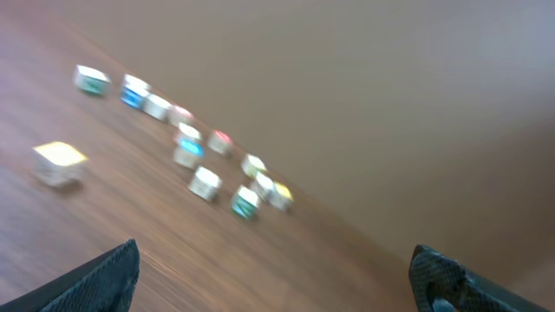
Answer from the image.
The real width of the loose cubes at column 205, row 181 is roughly 42 millimetres.
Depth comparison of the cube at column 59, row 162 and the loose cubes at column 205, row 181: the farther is the loose cubes.
